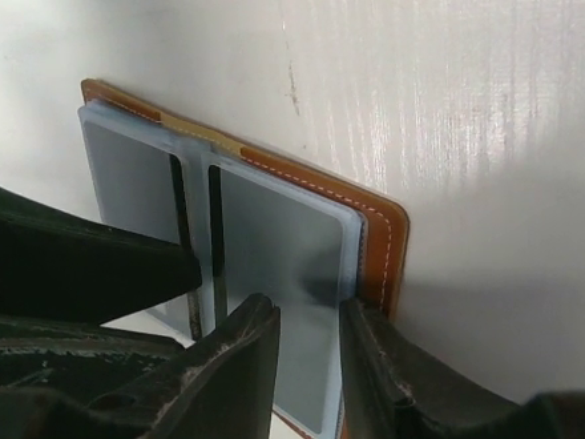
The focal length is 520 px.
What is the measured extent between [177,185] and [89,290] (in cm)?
5.0

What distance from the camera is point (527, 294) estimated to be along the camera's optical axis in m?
0.110

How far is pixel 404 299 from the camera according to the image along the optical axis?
0.450ft

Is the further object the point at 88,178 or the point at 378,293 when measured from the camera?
the point at 88,178

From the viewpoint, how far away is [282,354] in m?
0.180

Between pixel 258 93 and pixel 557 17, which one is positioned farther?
pixel 258 93

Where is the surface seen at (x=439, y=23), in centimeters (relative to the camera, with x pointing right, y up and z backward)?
(2.9, 3.9, -10.4)

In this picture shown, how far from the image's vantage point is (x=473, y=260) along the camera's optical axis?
11.7cm

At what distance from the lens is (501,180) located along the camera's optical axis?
4.15 inches

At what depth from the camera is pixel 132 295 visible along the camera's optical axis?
0.634ft

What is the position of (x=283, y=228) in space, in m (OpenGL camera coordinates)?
(-0.002, -0.003, -0.153)

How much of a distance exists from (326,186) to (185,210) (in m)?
0.066

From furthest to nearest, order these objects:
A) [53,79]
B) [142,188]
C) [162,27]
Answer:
[53,79], [142,188], [162,27]

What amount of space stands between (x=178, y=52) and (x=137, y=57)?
27mm

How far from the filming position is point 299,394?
0.182 metres

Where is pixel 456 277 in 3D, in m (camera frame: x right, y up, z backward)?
(0.039, -0.014, -0.122)

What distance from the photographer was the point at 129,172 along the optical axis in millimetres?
203

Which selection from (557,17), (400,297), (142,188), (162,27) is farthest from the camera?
(142,188)

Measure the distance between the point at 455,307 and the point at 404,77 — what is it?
5.6 centimetres

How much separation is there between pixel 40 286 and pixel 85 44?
9.7 centimetres

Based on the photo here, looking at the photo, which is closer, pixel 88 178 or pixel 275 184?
pixel 275 184

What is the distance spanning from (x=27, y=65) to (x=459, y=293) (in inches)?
9.55

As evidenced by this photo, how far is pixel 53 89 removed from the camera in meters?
0.253
